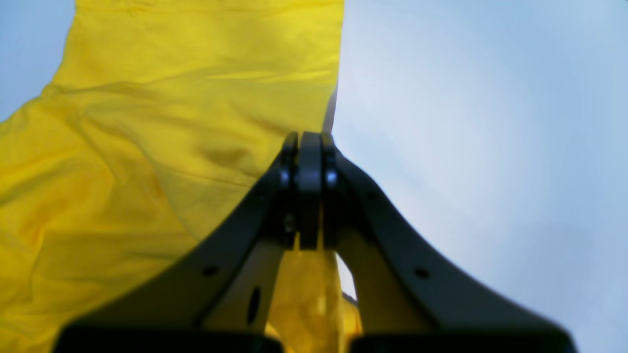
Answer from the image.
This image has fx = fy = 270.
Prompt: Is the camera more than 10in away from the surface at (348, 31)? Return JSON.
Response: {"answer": false}

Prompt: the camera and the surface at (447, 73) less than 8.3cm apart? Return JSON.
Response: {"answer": false}

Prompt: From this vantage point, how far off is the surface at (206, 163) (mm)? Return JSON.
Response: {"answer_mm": 168}

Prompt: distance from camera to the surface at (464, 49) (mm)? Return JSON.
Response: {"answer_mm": 195}

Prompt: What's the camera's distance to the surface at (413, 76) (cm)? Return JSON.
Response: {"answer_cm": 19.5}

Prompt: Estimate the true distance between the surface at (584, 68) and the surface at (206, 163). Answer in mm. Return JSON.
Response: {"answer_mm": 273}

